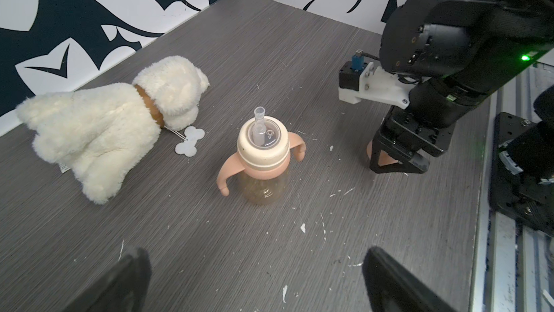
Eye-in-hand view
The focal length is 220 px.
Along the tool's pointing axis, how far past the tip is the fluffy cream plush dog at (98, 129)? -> The along-axis distance from the fingertips to the fluffy cream plush dog at (98, 129) works out to 0.194 m.
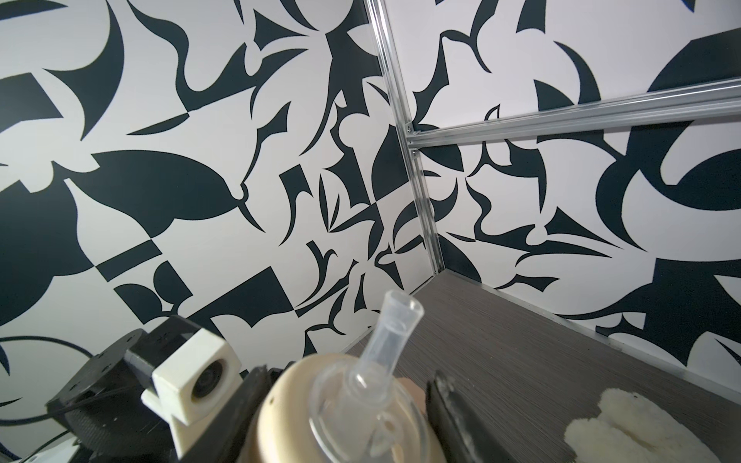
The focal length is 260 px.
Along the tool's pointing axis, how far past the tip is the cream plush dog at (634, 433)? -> The along-axis distance from the fingertips to the cream plush dog at (634, 433) works out to 0.114 m.
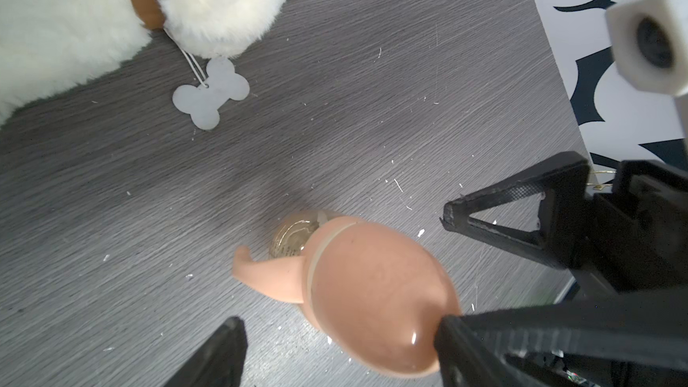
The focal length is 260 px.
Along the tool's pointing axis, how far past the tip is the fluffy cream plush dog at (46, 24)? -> The along-axis distance from the fingertips to the fluffy cream plush dog at (46, 24) works out to 0.081 m.
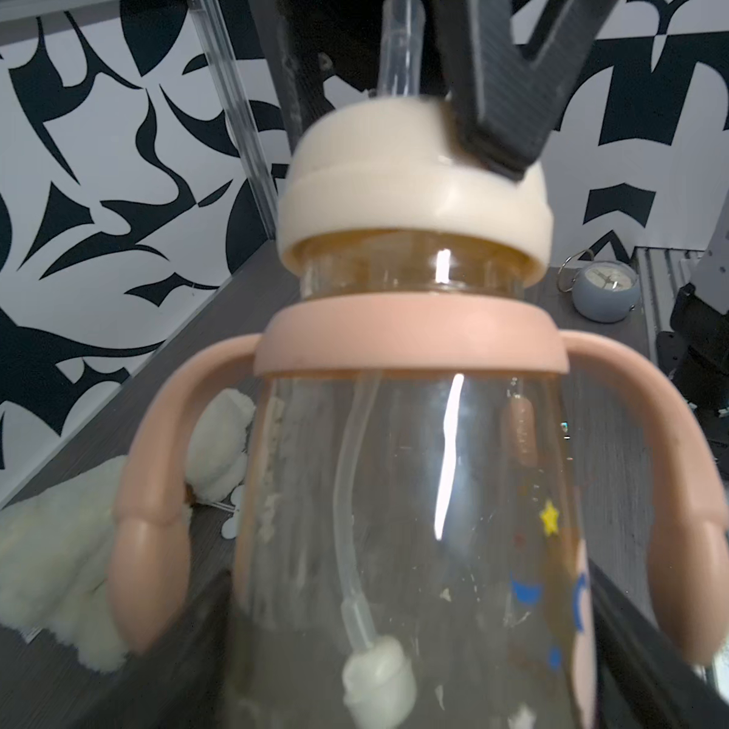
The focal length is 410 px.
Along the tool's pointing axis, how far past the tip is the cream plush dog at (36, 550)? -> The along-axis distance from the fingertips to the cream plush dog at (36, 550) works out to 0.147 m.
